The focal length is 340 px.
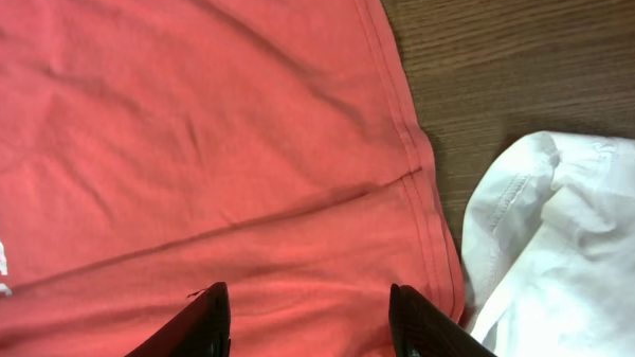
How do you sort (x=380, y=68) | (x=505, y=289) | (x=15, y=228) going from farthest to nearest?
(x=15, y=228)
(x=380, y=68)
(x=505, y=289)

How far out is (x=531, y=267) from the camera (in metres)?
0.179

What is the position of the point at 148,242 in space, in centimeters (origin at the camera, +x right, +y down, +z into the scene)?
(-12.4, 4.7, 25.1)

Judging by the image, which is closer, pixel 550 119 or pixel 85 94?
pixel 550 119

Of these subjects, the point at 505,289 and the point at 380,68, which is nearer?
the point at 505,289

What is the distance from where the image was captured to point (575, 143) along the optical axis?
0.599ft

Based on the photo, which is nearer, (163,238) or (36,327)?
(163,238)

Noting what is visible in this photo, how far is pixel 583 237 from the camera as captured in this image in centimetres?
18.4

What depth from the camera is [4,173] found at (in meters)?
0.272

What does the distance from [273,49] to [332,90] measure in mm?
48

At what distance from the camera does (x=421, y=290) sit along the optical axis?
215 mm

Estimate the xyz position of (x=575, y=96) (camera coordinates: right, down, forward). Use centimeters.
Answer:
(14.4, -4.6, 18.9)

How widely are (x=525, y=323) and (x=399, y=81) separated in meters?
0.161

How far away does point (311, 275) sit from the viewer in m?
0.229

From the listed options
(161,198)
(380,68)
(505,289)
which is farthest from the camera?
(161,198)

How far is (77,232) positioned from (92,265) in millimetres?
28

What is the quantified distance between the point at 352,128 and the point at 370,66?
40mm

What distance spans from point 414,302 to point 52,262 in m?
0.304

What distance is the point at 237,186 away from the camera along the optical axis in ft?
0.767

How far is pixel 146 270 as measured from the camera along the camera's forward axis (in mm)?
254

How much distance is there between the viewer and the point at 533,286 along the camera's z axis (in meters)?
0.188

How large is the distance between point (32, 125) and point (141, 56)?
0.110 m

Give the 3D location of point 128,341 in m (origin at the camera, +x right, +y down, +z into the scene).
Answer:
(-0.145, 0.125, 0.263)
